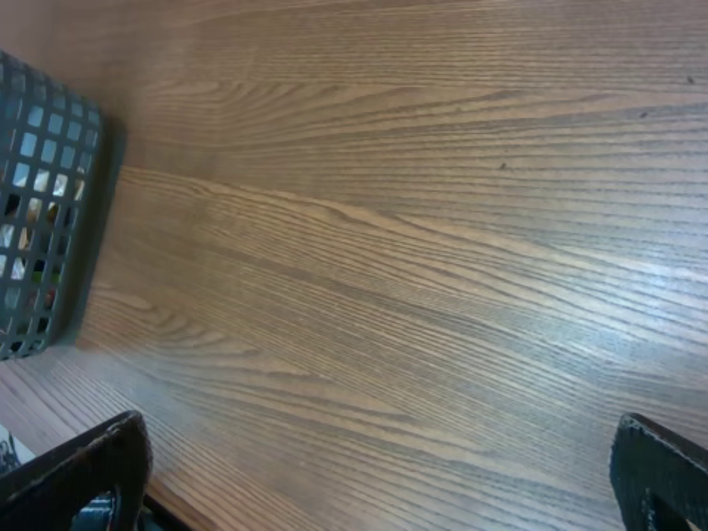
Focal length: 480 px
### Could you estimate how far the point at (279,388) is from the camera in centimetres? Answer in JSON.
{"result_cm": 47.9}

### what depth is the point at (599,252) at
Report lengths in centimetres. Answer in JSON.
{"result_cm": 33.7}

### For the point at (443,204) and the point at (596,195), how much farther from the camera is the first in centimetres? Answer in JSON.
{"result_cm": 6.6}

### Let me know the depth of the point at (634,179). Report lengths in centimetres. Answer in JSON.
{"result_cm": 33.1}

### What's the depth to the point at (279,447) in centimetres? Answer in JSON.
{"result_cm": 46.9}

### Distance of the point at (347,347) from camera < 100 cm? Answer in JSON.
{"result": true}

